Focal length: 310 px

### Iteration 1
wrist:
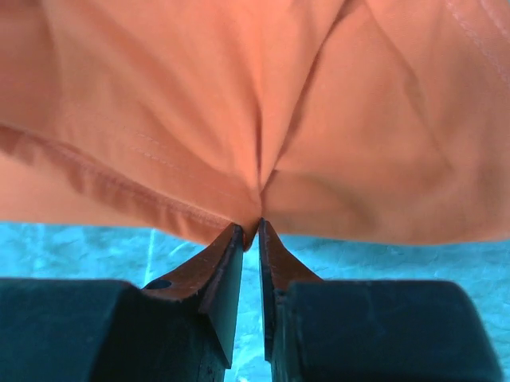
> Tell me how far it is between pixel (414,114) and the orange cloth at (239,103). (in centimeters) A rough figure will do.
7 centimeters
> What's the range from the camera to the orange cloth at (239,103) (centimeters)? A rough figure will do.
13 centimeters
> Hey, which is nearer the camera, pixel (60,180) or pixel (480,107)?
pixel (480,107)

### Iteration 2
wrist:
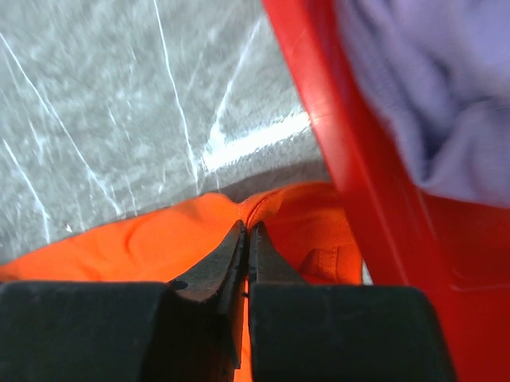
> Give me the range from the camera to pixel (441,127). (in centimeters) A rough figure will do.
12 centimeters
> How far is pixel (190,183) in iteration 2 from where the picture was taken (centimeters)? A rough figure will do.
25 centimeters

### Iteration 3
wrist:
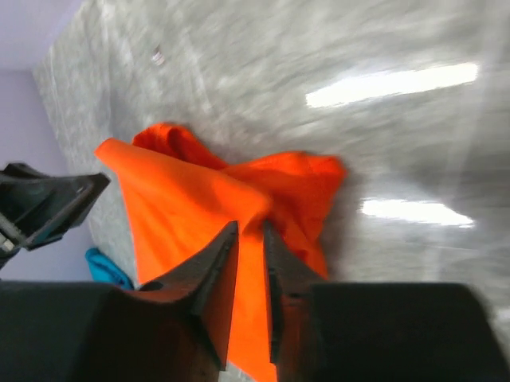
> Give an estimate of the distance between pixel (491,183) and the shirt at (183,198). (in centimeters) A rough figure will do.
17 centimeters
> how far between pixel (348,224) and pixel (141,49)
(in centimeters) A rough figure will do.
24 centimeters
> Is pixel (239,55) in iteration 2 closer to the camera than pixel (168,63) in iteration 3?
yes
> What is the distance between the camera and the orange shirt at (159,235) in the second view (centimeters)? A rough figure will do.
27 centimeters
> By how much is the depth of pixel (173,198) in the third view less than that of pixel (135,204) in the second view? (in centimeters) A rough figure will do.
7 centimeters
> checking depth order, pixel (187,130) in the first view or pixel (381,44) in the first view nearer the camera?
pixel (381,44) in the first view
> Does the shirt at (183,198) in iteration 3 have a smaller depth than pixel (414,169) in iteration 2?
no
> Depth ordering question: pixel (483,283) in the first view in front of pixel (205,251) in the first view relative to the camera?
no
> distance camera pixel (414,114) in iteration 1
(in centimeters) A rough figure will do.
12 centimeters
